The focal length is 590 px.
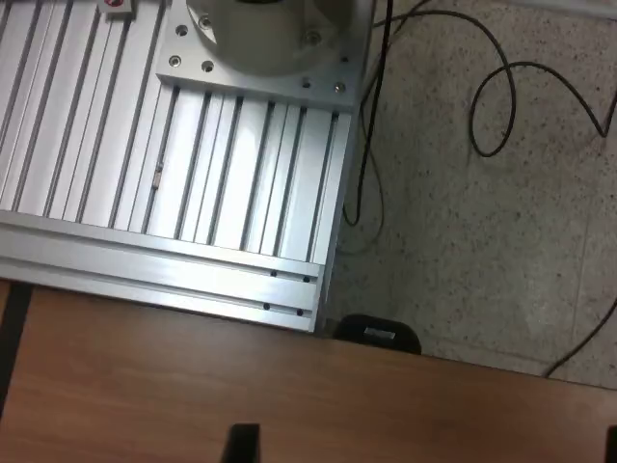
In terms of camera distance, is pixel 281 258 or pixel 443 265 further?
pixel 443 265

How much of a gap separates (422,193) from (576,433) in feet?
2.608

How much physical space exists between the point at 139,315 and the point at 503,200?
92.9 centimetres

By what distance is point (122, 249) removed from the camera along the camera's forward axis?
0.527 metres

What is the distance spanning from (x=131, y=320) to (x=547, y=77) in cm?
111.2

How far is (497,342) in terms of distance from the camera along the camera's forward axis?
122.0 centimetres

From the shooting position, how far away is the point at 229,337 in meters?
0.566

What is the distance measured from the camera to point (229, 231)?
0.523 m

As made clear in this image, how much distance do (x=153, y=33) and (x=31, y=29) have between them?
11.9cm

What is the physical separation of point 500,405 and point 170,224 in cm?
34.4

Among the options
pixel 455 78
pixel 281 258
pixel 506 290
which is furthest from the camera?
pixel 455 78

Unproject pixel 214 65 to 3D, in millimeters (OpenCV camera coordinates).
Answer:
(-82, -149, 523)

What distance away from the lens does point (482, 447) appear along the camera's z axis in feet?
1.776

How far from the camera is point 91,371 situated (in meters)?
0.565

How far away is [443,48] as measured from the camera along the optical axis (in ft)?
4.426

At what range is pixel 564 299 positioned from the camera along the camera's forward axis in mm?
1231

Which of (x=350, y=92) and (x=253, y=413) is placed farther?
(x=253, y=413)

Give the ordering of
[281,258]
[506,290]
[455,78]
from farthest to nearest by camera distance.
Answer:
[455,78]
[506,290]
[281,258]

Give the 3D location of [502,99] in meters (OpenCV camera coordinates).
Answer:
(0.434, -0.297, 1.321)

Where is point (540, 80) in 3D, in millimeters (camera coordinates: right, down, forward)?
(517, -340, 1321)

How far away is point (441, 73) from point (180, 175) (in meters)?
0.958

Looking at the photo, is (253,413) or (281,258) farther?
(253,413)

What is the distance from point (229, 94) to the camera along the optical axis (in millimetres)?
540
